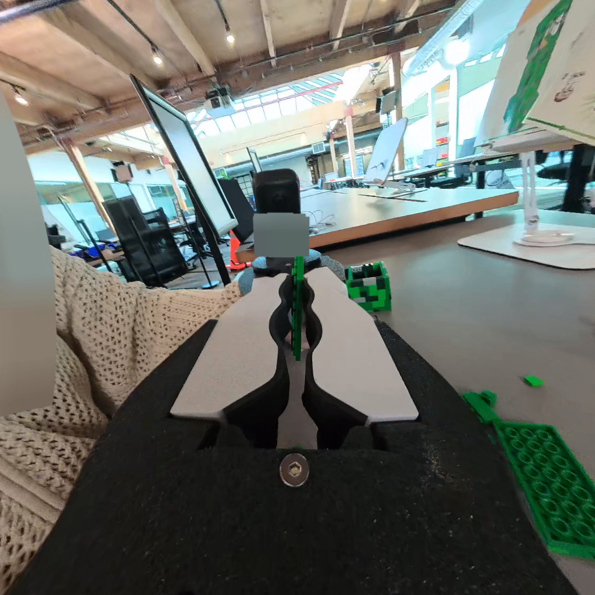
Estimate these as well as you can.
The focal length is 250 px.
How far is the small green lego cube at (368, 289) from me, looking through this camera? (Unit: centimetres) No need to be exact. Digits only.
33
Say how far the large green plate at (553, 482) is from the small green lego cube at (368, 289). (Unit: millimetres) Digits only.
229
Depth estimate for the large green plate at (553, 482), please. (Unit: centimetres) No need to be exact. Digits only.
13
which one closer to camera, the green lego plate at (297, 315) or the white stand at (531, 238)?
green lego plate
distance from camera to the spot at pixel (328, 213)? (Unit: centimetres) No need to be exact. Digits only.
97
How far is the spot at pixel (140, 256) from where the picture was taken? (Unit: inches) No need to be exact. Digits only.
88
